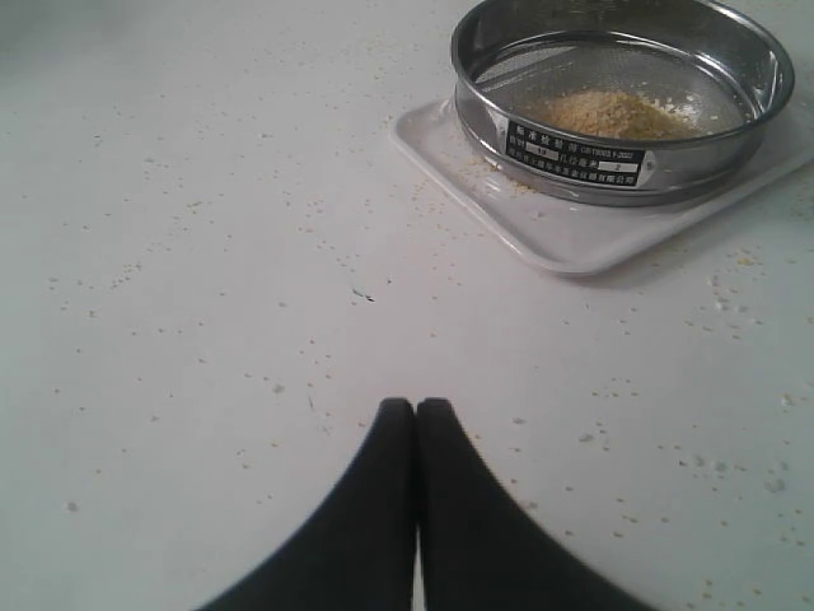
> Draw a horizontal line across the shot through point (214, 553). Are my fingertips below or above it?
Above.
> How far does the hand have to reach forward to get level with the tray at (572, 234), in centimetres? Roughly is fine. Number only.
23
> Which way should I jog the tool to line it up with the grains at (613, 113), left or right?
right
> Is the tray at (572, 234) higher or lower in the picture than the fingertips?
Higher.
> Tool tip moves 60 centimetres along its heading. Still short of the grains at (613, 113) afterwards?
No.
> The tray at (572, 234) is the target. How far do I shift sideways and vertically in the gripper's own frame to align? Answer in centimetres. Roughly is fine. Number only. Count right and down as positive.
(9, 3)
